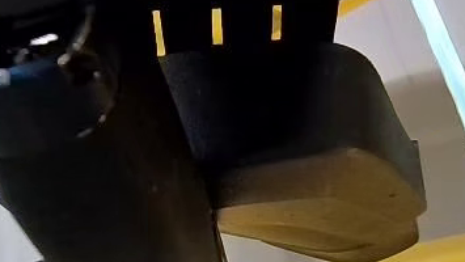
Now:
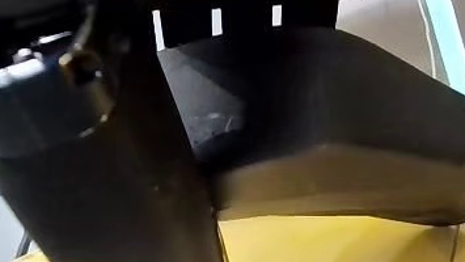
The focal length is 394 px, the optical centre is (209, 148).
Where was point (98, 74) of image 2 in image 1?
on the gripper
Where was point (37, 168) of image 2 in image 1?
on the gripper
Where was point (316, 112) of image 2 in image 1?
moved
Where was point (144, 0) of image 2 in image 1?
on the gripper
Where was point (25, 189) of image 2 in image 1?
on the gripper
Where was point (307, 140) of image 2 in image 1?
moved
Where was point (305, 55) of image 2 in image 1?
on the gripper
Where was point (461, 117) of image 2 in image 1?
moved
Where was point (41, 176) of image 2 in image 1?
on the gripper
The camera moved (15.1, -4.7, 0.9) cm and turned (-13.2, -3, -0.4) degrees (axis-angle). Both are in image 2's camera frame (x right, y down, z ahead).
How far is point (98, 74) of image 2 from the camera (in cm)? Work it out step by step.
In image 1: it moves with the camera, so can't triangulate
Depth by eye: about 5.8 cm
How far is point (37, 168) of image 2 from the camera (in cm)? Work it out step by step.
In image 1: it moves with the camera, so can't triangulate
Depth by eye: about 6.2 cm
